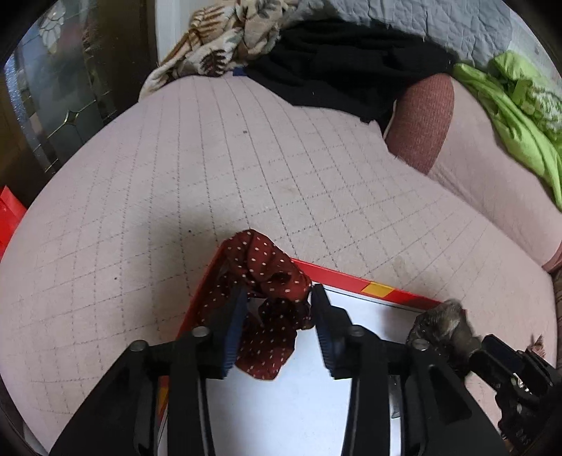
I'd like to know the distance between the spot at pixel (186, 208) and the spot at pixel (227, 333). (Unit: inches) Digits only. 6.6
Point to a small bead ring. can't see any small bead ring
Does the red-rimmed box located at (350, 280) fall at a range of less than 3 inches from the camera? no
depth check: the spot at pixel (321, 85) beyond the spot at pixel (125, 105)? no
